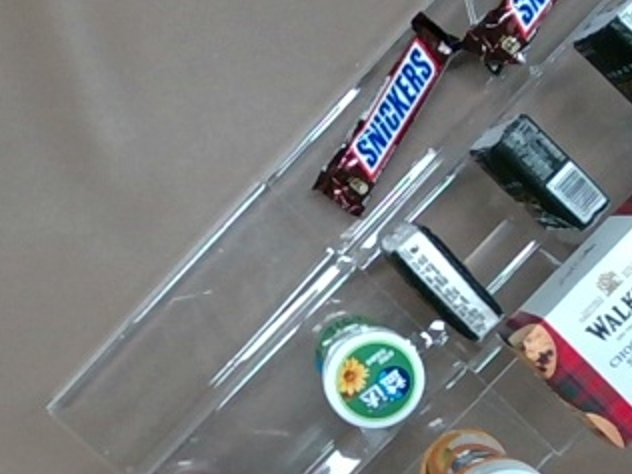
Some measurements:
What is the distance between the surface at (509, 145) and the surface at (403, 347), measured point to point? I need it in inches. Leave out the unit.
5.1

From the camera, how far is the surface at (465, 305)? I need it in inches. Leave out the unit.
17.1

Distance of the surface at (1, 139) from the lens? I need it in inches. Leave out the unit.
21.8

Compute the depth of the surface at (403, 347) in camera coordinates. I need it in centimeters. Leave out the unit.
39.3

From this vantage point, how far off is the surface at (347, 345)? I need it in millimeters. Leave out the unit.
400

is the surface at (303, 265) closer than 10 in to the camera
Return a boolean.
false

